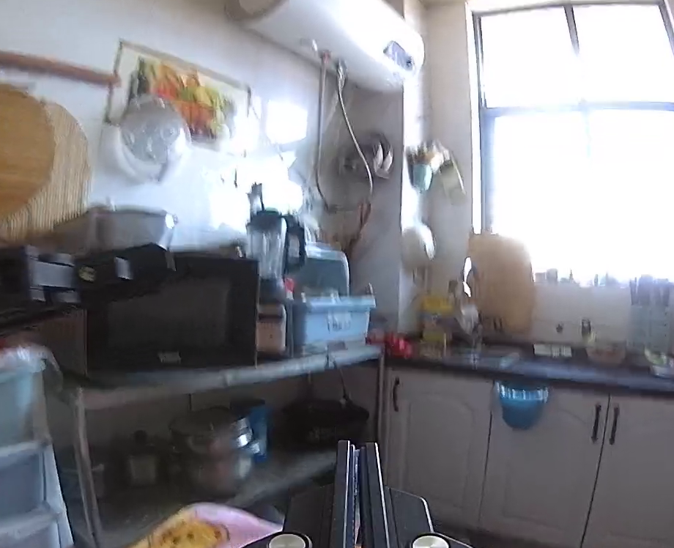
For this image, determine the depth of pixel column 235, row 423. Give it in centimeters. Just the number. 111.9
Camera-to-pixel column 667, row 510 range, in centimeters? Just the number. 103.4
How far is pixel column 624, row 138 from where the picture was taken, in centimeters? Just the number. 180.3
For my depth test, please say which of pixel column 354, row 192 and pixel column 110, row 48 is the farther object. pixel column 354, row 192
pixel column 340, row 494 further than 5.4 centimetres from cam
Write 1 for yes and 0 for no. 1
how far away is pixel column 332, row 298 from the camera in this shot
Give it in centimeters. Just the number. 152.8
